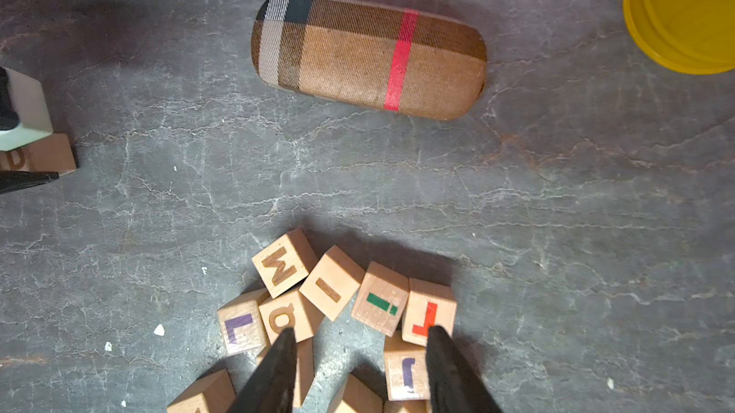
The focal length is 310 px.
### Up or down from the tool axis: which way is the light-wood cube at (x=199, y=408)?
Down.

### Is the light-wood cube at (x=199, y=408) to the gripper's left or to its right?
Left.

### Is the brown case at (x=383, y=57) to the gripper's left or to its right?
Right.

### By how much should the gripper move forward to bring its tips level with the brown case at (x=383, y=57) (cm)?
14.1 centimetres.

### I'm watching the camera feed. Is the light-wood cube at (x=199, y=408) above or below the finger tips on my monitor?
Below.

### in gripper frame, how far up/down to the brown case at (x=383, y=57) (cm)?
Up: 6.4 centimetres.

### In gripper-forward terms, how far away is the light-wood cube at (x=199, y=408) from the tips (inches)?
2.2 inches.

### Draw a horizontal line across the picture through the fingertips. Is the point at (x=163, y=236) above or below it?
Above.

